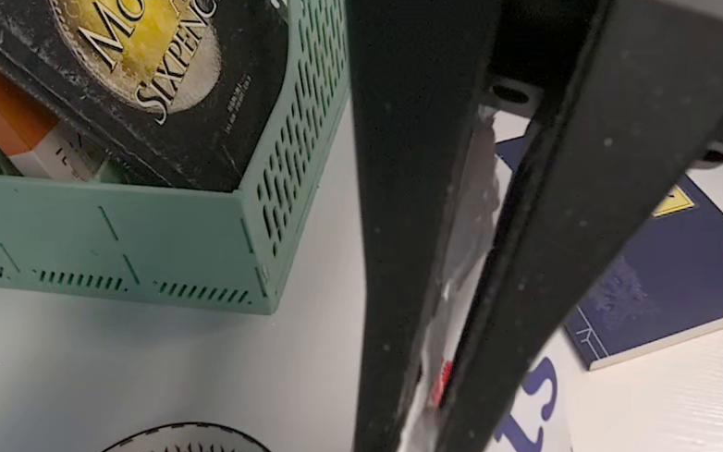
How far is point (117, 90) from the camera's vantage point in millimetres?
312

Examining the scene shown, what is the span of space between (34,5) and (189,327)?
17.4cm

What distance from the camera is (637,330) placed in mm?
330

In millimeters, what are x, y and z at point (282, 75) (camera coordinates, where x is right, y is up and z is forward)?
(-48, 88, 398)

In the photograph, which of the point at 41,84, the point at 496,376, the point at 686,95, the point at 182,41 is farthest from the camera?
the point at 182,41

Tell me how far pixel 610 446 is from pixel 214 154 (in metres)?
0.253

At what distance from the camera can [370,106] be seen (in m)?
0.086

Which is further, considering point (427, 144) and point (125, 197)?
point (125, 197)

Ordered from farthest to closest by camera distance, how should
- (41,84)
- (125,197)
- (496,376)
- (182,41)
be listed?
(182,41), (125,197), (41,84), (496,376)

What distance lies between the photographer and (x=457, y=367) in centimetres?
9.9

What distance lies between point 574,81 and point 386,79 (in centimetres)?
2.4

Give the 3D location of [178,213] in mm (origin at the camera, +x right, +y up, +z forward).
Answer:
(-90, 5, 320)

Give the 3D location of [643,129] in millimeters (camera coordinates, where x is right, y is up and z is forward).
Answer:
(34, 11, 73)

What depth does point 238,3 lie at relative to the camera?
376mm

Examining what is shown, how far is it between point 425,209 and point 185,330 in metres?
0.305

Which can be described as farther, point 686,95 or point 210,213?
point 210,213

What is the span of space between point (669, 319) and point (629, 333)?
2.6 centimetres

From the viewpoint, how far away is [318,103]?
1.364ft

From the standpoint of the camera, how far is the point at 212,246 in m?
0.333

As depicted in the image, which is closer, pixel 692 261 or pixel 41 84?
pixel 41 84

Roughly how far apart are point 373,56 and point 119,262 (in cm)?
31.1

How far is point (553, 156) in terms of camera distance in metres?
0.080

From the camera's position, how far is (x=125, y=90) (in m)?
0.315
